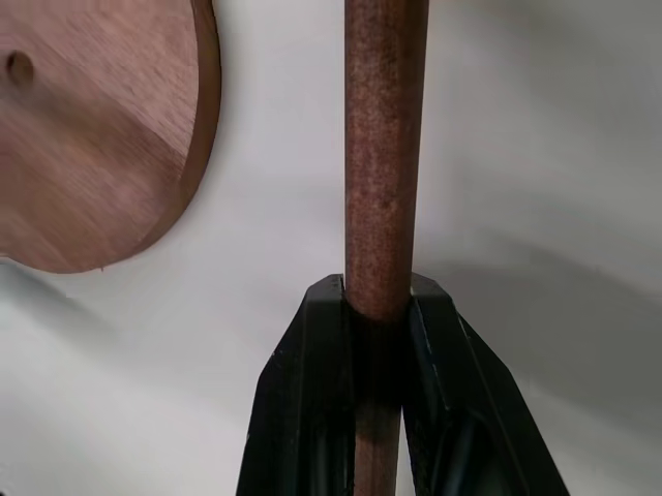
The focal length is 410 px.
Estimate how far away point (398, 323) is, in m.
0.075
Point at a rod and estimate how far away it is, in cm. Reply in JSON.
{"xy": [385, 30], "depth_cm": 6.0}
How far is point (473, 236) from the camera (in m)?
0.116
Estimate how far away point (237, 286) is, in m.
0.155
